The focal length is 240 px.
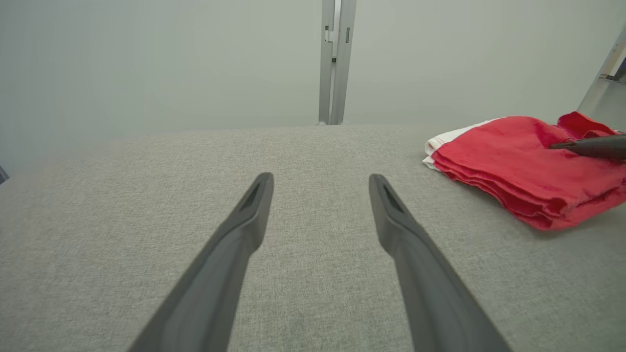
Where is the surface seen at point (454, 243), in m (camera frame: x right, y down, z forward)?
(0.126, 0.068, 0.210)

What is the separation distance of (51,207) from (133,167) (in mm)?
88

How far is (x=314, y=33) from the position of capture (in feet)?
2.02

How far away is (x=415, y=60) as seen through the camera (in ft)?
2.23

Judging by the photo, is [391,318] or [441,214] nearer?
[391,318]

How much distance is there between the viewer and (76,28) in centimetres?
53.2

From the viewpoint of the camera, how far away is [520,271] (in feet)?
0.62

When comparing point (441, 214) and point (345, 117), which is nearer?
point (441, 214)

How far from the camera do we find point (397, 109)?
29.88 inches

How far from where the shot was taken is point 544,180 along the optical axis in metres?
0.23

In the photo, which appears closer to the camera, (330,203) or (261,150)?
(330,203)

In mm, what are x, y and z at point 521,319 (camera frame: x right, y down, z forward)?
(148, 110, 161)

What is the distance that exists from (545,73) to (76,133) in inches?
58.28

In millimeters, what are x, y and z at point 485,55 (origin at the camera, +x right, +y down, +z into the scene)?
(518, -333, 700)

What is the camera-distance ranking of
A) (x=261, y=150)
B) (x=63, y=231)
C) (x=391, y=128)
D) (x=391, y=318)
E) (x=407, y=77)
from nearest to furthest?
(x=391, y=318)
(x=63, y=231)
(x=261, y=150)
(x=391, y=128)
(x=407, y=77)

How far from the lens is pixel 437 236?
0.21 metres

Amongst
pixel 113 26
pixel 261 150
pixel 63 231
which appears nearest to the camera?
pixel 63 231

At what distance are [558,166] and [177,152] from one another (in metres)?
0.46

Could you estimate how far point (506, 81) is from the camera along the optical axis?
757mm

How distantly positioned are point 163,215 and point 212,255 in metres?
0.20

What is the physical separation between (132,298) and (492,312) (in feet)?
0.85

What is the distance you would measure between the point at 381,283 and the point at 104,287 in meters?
0.21

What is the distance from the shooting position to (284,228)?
22.0 centimetres
